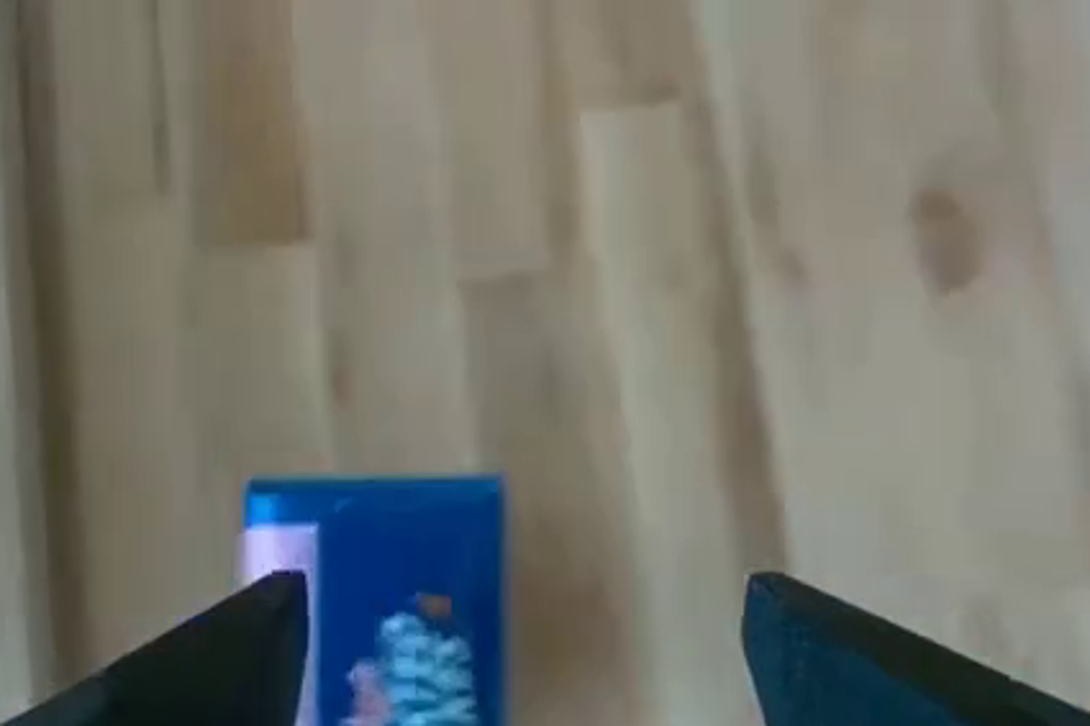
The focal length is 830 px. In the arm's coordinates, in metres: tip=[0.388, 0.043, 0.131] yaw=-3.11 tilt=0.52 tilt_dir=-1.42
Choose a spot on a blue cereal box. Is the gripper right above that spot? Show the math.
Blue cereal box: at (383, 691)
Going straight down, the gripper lands at: (531, 611)
Error right in the image ≈ -0.023 m
Error up in the image ≈ -0.011 m
Image right, in the arm's axes = (cos(yaw), sin(yaw)) = (cos(-3.11), sin(-3.11)) = (-1.000, -0.032)
Image up, in the arm's axes = (-sin(yaw), cos(yaw)) = (0.032, -1.000)
Move = error right × image right + error up × image up = -0.023 × (-1.000, -0.032) + (-0.011) × (0.032, -1.000) = (0.023, 0.012) m
Goal = tip + move = (0.388, 0.043) + (0.023, 0.012) = (0.411, 0.055) m
Distance to move = √(0.023² + 0.012²) = 0.026 m
Lined up (within 0.02 m)? 0.026 ≥ 0.02, so no
